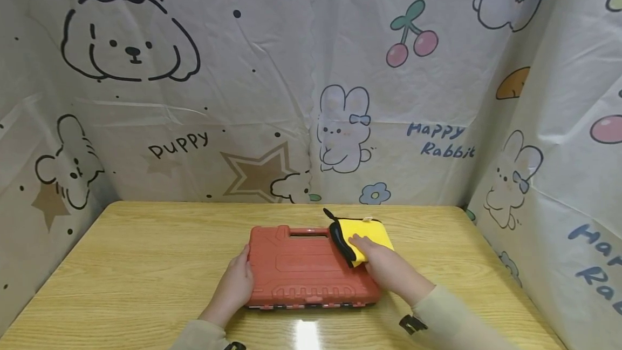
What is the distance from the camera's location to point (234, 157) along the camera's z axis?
0.657 m

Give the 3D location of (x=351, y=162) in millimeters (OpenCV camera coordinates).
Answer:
(108, -36, 723)

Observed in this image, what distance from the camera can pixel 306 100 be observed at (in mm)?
574

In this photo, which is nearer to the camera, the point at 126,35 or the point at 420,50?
the point at 126,35

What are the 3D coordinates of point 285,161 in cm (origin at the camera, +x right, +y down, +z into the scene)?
(-6.5, -3.8, 68.0)

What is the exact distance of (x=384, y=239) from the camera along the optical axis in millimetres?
611

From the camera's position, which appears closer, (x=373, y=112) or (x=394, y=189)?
(x=373, y=112)

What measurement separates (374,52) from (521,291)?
66.6 cm

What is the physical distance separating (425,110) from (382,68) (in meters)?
0.166

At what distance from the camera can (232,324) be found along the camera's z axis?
491 millimetres

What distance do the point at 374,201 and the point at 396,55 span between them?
16.70 inches

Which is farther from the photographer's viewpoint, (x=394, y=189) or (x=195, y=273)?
(x=394, y=189)

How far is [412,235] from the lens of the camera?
72.2 centimetres

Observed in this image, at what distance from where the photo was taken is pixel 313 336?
0.483 meters

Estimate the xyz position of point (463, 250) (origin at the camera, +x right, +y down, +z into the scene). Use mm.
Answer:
(390, 214, 677)

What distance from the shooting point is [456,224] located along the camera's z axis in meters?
0.757

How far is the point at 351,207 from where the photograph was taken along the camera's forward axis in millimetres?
776

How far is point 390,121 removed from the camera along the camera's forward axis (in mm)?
665

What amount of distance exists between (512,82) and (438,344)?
645 mm

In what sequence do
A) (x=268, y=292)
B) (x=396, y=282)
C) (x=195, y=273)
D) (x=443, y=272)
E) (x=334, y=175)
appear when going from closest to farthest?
(x=396, y=282), (x=268, y=292), (x=195, y=273), (x=443, y=272), (x=334, y=175)

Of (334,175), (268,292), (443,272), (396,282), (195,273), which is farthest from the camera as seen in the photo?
(334,175)

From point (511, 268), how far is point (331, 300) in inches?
17.57

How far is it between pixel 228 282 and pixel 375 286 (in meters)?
0.278
